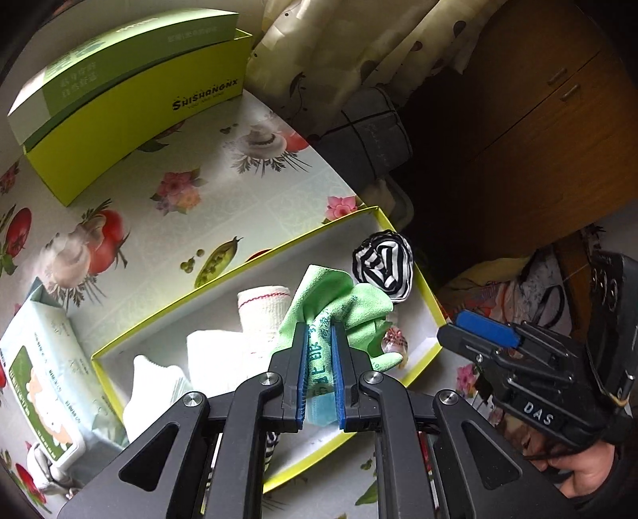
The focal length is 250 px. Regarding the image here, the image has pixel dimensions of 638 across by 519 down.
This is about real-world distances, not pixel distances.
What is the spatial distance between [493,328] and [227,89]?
389mm

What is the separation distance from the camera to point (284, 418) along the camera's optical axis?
0.214 feet

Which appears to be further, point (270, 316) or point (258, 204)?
point (258, 204)

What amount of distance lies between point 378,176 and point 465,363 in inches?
18.80

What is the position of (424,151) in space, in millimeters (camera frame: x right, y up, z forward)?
(380, 416, 743)

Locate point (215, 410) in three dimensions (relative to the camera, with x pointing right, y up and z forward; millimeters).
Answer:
(-34, -47, 66)

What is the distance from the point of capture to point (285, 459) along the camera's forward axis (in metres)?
0.159

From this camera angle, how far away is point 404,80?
0.524 meters

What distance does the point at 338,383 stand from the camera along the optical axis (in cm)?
7.8

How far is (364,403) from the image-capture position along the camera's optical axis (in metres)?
0.070

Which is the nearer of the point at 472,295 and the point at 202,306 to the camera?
the point at 202,306

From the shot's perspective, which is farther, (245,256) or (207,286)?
(245,256)

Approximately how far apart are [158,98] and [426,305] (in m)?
0.355

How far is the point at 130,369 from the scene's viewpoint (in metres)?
0.145

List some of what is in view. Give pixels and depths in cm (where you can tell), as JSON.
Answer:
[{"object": "black-and-white striped sock", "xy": [382, 265], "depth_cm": 21.0}, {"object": "green cloth", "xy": [351, 303], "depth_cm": 13.0}, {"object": "white rolled sock", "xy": [259, 307], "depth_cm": 15.6}, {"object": "yellow-green box", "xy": [132, 100]}, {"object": "shallow yellow-rimmed tray", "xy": [225, 301], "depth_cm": 18.8}]

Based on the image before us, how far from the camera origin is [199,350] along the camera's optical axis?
0.152 metres

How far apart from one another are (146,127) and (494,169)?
2.942 feet

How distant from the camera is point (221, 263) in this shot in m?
0.200
